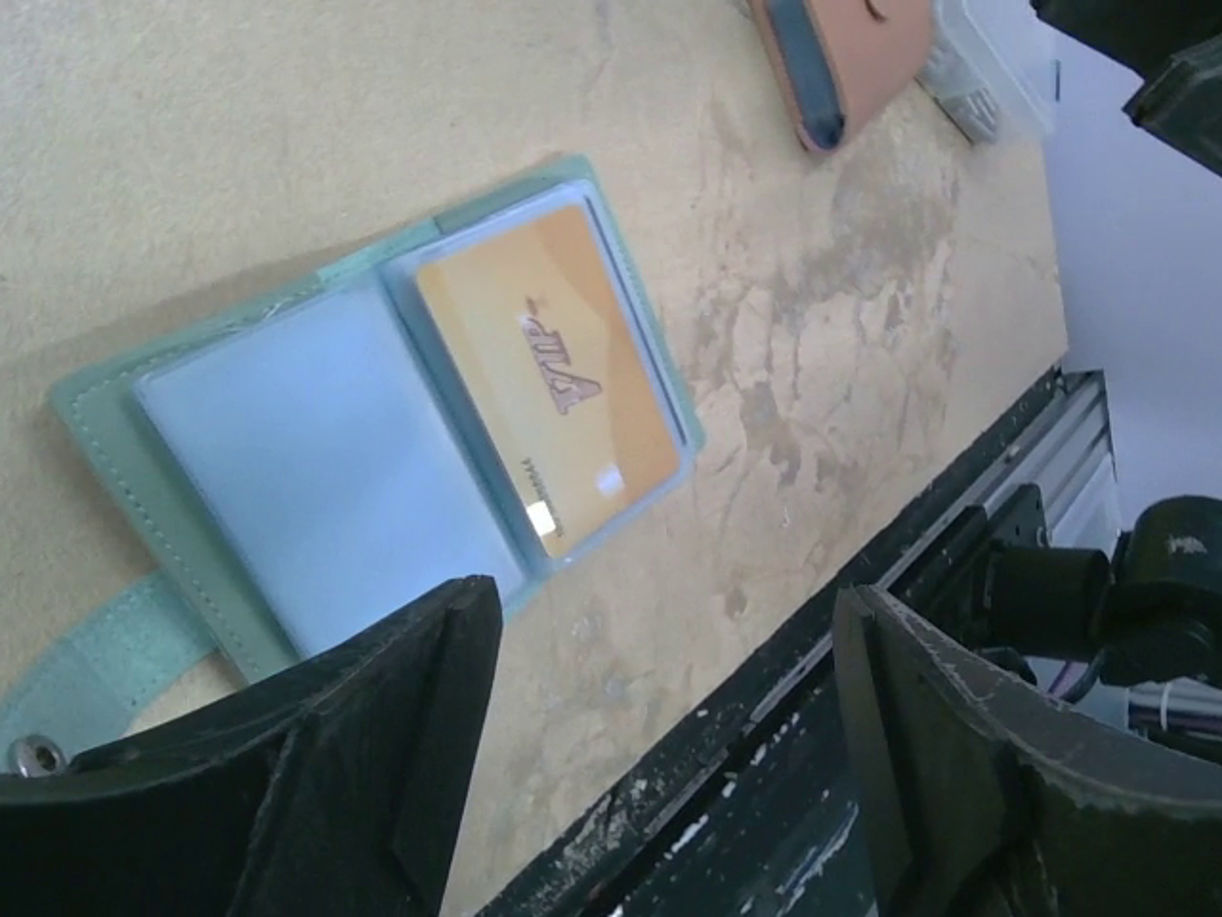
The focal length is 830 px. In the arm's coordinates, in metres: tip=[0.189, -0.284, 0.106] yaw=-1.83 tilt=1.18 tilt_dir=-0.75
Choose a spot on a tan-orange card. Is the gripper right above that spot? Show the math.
Tan-orange card: at (524, 304)
Going straight down, the gripper lands at: (393, 584)
Error right in the picture: about 0.021 m
Error up in the picture: about 0.075 m
Picture right, in the arm's axes = (cos(yaw), sin(yaw)) = (cos(-1.83), sin(-1.83)) = (-0.256, -0.967)
Picture up, in the arm's axes = (-sin(yaw), cos(yaw)) = (0.967, -0.256)
Move = error right * picture right + error up * picture up = 0.021 * (-0.256, -0.967) + 0.075 * (0.967, -0.256) = (0.067, -0.040) m
New position = tip + move = (0.189, -0.284) + (0.067, -0.040) = (0.256, -0.324) m
Length of the move = sqrt(0.067^2 + (-0.040)^2) = 0.078 m
Lined up (within 0.02 m)? 0.078 >= 0.02, so no
